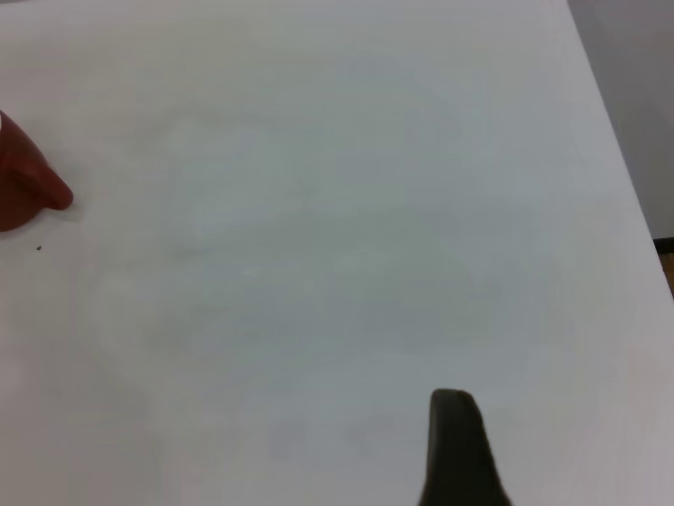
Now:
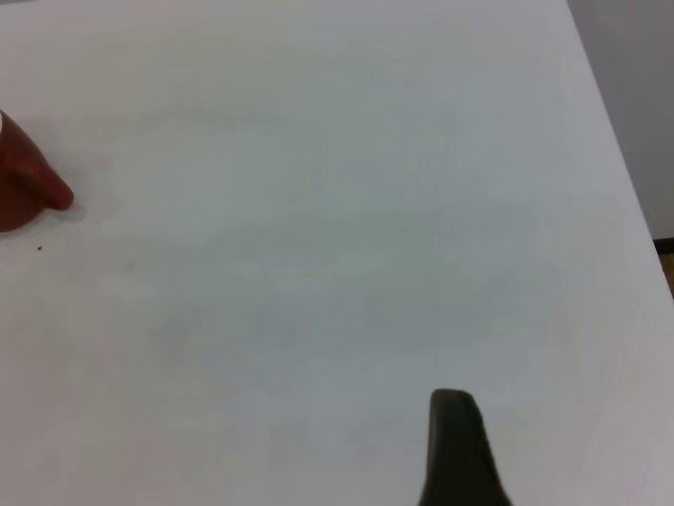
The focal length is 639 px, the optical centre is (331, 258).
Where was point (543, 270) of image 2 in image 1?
[543, 269]
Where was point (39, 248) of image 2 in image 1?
[38, 248]
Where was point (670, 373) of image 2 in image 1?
[669, 373]
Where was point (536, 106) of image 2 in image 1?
[535, 106]
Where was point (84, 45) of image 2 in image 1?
[83, 45]
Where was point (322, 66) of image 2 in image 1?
[321, 66]
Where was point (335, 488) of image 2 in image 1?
[334, 488]
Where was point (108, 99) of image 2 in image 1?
[107, 99]
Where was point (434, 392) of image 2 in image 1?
[434, 392]
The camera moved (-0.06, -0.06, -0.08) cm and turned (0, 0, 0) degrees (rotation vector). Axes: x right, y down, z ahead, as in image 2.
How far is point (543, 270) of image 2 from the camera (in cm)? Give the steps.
Same point in image 1: (543, 269)
Lens distortion: small
Corrected for the turn = (543, 269) rotated by (0, 0, 0) degrees = (543, 269)
Parallax in y = 269 - 270 = -1 px, too small to triangulate
Depth by eye ≈ 52.3 cm
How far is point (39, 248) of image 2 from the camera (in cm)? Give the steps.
Same point in image 1: (38, 248)
Lens distortion: small
Corrected for the turn = (38, 248) rotated by (0, 0, 0) degrees = (38, 248)
Parallax in x = 38 - 39 = -1 px, too small to triangulate
Depth by eye ≈ 55.9 cm
